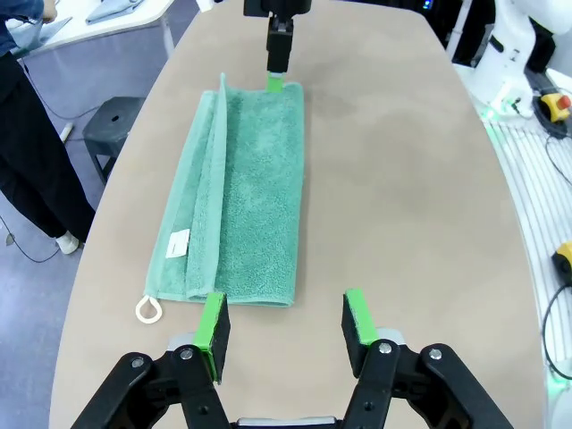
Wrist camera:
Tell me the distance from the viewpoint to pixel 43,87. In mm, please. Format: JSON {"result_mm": 2057}
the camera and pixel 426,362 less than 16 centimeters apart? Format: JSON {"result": true}
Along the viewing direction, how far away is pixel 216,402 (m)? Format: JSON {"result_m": 0.077}
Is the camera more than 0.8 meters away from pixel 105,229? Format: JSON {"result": false}
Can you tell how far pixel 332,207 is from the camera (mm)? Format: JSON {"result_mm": 398}
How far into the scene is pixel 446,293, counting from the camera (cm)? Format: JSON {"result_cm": 34.0}
